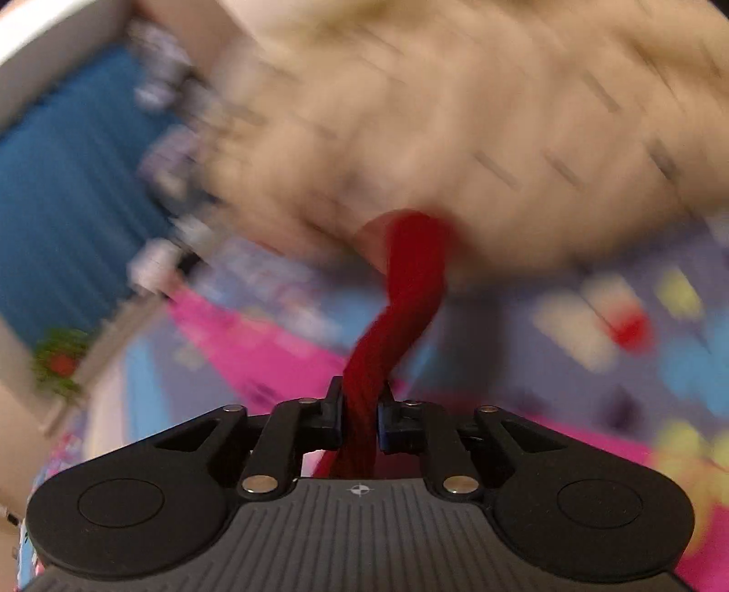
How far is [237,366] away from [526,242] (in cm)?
42.6

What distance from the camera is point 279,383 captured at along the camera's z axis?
38.9cm

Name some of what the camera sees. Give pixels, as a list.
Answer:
- red sweater (410, 283)

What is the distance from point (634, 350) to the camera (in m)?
0.172

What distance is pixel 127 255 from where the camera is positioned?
182.7cm

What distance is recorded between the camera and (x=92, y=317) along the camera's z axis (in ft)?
5.667

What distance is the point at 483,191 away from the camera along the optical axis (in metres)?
0.233

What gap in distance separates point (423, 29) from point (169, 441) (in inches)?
13.19

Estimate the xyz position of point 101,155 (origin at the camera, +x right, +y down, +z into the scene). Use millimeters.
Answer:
(-1718, -989, 1604)

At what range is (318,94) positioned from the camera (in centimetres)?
28.0

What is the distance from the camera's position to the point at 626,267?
218 mm

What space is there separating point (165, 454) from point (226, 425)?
2.0cm

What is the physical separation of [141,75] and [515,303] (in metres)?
2.740

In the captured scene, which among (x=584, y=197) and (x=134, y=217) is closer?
(x=584, y=197)

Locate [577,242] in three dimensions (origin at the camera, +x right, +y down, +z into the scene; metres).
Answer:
(0.168, -0.049, 0.224)

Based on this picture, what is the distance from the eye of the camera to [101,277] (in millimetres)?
1742

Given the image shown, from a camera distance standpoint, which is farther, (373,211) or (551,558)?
(373,211)

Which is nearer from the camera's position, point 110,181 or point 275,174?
point 275,174
